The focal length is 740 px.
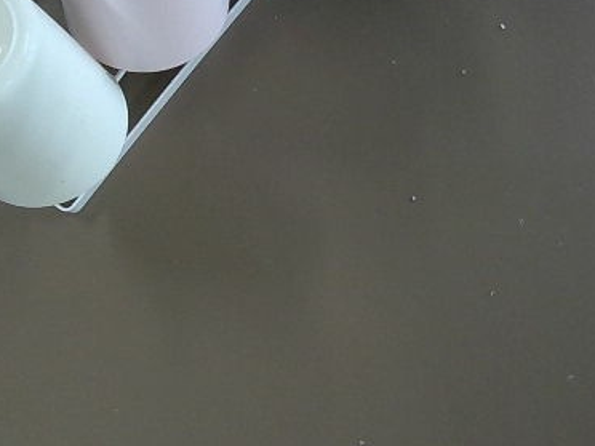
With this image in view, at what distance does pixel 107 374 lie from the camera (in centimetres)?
40.1

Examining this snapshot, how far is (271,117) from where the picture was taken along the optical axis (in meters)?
0.413

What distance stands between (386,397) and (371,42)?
195mm

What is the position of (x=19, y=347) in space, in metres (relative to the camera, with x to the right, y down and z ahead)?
(-0.150, 0.067, 0.401)

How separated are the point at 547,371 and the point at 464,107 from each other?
15.0 centimetres

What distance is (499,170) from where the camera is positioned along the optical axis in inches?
16.30

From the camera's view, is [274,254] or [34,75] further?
[274,254]

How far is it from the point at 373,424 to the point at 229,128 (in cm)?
17.8

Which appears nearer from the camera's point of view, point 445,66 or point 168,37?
point 168,37

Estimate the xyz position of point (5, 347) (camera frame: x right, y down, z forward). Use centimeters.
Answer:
(-15.8, 6.7, 40.1)

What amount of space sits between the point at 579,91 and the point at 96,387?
1.021ft

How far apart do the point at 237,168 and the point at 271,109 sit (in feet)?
0.126

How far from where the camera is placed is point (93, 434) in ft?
1.308

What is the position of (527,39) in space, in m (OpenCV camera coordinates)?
(0.129, -0.104, 0.420)

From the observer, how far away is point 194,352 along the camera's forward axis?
40.3 cm

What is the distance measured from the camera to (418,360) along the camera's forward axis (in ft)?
1.332

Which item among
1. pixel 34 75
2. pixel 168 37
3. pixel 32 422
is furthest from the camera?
pixel 32 422

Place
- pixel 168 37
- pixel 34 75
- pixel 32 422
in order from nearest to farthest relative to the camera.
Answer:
1. pixel 34 75
2. pixel 168 37
3. pixel 32 422

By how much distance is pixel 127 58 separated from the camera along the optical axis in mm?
313

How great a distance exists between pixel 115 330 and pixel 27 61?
189mm

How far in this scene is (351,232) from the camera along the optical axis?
410mm

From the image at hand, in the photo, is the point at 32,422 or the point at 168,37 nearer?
the point at 168,37

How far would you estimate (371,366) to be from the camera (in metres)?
0.405
